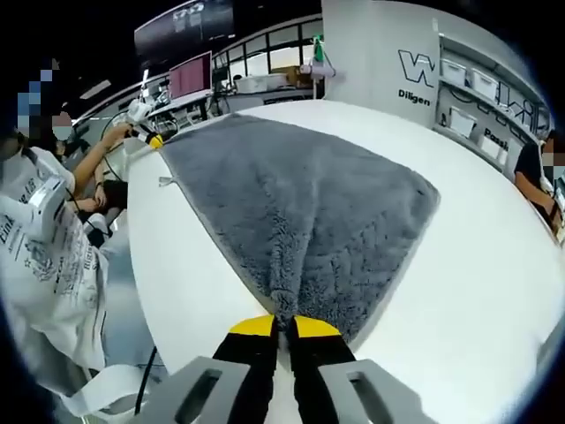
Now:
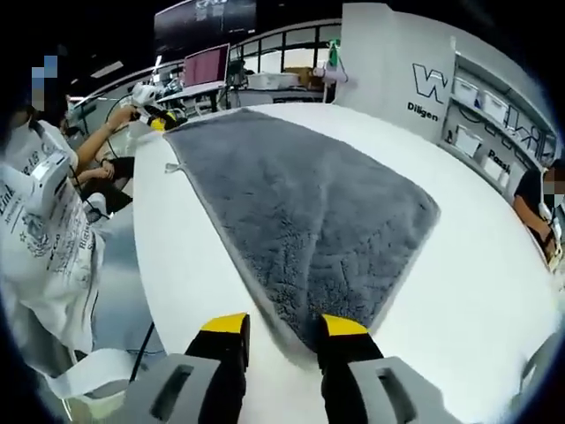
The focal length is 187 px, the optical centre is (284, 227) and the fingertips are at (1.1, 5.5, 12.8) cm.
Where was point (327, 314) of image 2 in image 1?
[305, 316]
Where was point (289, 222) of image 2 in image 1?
[281, 217]
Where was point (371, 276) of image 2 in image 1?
[365, 273]
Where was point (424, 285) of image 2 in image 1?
[425, 276]
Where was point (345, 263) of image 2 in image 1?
[336, 263]
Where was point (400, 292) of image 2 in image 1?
[399, 286]
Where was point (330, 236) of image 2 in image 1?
[323, 233]
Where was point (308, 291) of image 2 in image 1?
[300, 295]
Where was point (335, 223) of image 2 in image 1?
[328, 218]
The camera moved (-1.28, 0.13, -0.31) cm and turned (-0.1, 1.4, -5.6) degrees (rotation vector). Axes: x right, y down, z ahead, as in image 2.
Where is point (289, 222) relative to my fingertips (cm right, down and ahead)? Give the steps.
In image 1: (281, 217)
Lens distortion: small
Without the rotation = (281, 217) rotated by (0.1, -1.4, 5.6) degrees = (277, 216)
Disparity in x = 277 - 289 = -12 px
Pixels from centre = 277 - 284 = -7 px
Depth = (focal length × move right - pixels from centre × move ahead) / disparity = (187 × (-1.28) - (-7) × (-0.31)) / (-12) = (-239.36 - 2.17) / (-12) = -241.53 / (-12) = 20.1 cm
Right of the camera = (x - centre x) × depth / focal length = (289 - 284) × 20.1 / 187 = 0.5 cm
Down from the camera = (y - centre y) × depth / focal length = (222 - 227) × 20.1 / 187 = -0.5 cm
From the fingertips = (right, down, depth) - fingertips = (0.5, -0.5, 20.1) - (1.1, 5.5, 12.8) = (-0.6, -6.0, 7.3) cm
Between the fingers? no
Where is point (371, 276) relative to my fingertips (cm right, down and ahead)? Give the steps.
In image 1: (365, 273)
Lens distortion: too large to triangulate
Depth ≈ 14.9 cm
Right of the camera ≈ 7.7 cm
Down from the camera ≈ 4.4 cm
From the fingertips = (right, down, depth) - fingertips = (7.7, 4.4, 14.9) - (1.1, 5.5, 12.8) = (6.6, -1.1, 2.1) cm
Between the fingers? no
